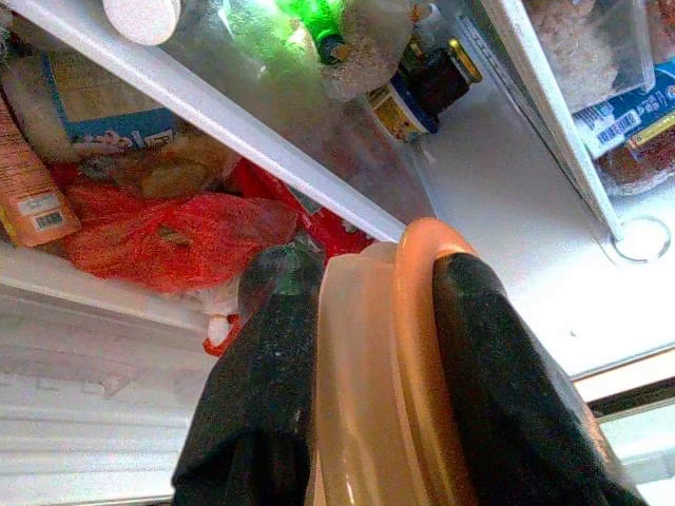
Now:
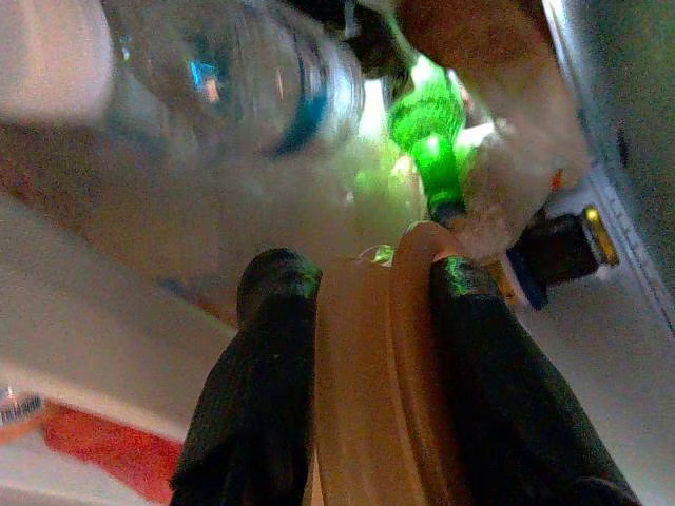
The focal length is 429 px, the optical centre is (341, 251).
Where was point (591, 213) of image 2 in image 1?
[452, 42]
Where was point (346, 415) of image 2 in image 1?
moved
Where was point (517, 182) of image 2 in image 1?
[382, 18]
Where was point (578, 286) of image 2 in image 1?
[460, 107]
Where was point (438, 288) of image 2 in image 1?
on the gripper
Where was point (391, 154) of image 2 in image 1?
[279, 16]
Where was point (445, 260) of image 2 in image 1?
on the gripper
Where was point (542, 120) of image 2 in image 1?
out of view
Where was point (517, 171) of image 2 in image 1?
[380, 9]
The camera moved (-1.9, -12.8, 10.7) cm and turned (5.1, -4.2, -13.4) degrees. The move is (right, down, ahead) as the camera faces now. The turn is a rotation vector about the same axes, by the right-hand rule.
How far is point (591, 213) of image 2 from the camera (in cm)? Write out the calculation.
Match in image 1: (452, 42)
Lens distortion: small
Corrected for the turn = (452, 42) rotated by (-5.1, 4.2, 13.4) degrees = (522, 117)
Disparity in y = 117 − 213 = -96 px
Pixels from centre = 117 − 251 = -134 px
Depth = (focal length × move down − pixels from centre × move ahead) / disparity = (429 × (-12.8) − (-134) × 10.7) / (-96) = (-5491.2 − (-1433.8)) / (-96) = -4057.4 / (-96) = 42.3 cm
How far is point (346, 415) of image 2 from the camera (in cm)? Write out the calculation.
Match in image 1: it moved, so can't triangulate
Depth ≈ 6.9 cm
